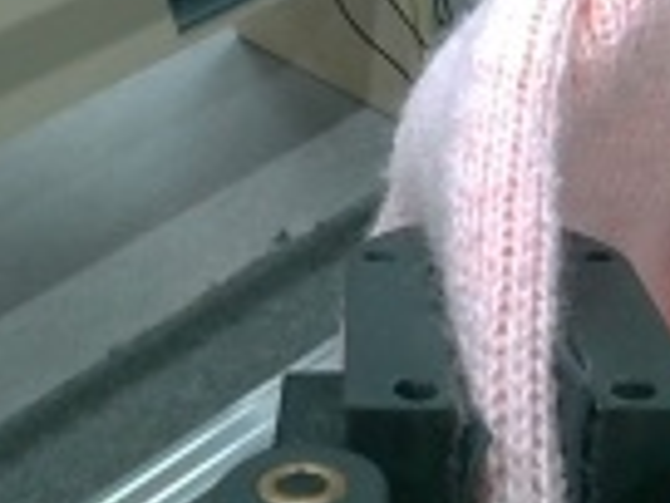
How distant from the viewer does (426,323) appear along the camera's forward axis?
9.1 centimetres

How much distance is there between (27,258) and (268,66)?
0.59 metres

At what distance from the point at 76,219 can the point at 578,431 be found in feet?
5.59

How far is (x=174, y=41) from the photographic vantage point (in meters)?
1.42

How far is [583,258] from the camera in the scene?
0.339 feet

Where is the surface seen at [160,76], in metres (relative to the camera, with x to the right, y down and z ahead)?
(-0.329, -0.331, 2.042)

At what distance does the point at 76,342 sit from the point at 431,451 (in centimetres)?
147.2

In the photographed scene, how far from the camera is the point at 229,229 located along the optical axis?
1634 mm

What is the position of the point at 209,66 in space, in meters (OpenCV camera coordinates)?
(-0.234, -0.348, 2.031)

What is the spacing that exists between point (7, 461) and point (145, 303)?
298 millimetres

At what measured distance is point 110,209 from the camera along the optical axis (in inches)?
68.07

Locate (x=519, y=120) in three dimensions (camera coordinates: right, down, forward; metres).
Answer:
(0.017, -0.012, 0.097)

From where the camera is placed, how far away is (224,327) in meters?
1.47

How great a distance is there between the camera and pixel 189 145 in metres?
1.83

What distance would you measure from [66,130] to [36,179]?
0.14m

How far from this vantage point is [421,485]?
8.0 centimetres

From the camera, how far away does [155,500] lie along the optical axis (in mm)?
1258
